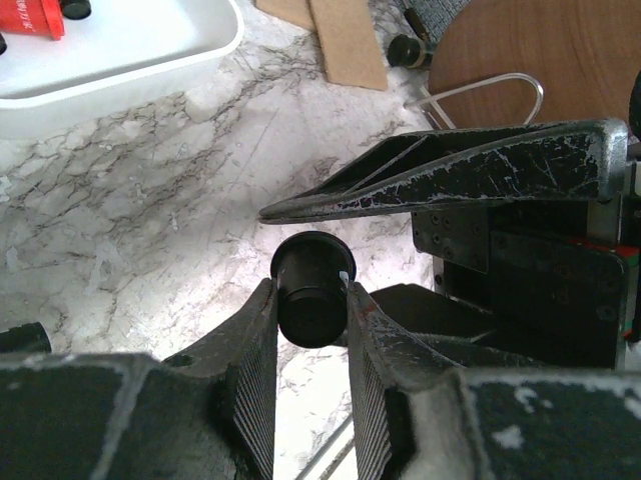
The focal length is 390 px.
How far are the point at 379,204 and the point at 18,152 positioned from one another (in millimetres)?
297

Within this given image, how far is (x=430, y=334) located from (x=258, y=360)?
0.091 m

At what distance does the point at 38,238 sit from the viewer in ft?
0.931

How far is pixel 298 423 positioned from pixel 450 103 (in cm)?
43.4

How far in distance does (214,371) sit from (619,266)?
0.123m

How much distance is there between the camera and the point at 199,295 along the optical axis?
329mm

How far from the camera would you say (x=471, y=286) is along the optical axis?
0.640 ft

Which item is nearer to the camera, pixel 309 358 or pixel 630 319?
pixel 630 319

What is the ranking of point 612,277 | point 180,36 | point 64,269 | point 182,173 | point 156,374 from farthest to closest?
point 180,36
point 182,173
point 64,269
point 612,277
point 156,374

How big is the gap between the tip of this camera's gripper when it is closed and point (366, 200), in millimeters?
41

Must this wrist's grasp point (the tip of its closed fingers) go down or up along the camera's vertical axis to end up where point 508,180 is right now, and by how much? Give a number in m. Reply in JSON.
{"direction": "up", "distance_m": 0.037}

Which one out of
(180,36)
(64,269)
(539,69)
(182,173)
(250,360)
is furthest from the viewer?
(539,69)

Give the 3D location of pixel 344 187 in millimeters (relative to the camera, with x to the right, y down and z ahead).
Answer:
(10, -23, 163)

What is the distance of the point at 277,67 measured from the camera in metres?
0.453

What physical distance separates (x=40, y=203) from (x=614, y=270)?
0.348m

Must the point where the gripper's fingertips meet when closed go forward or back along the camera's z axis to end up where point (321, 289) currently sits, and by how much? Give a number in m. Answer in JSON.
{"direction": "back", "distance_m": 0.018}

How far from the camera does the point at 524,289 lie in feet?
0.501

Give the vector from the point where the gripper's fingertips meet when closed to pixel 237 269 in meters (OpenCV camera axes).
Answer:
(-0.068, 0.007, 0.203)

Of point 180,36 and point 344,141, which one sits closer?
point 180,36

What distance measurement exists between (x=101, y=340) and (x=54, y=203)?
111mm

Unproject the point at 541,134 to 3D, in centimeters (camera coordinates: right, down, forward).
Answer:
(6.6, -3.2, 11.6)

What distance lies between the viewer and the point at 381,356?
80mm

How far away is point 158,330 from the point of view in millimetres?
305

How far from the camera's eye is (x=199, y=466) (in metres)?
0.052

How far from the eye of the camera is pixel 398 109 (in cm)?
54.2

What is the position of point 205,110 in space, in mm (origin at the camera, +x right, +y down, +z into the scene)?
(-113, -130, 387)

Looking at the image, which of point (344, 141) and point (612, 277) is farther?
point (344, 141)
